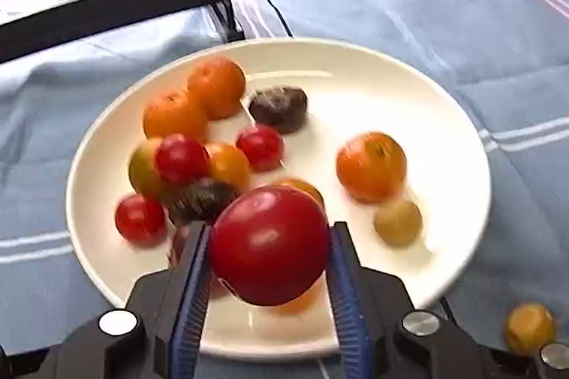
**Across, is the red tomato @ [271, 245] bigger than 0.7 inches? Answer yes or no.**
yes

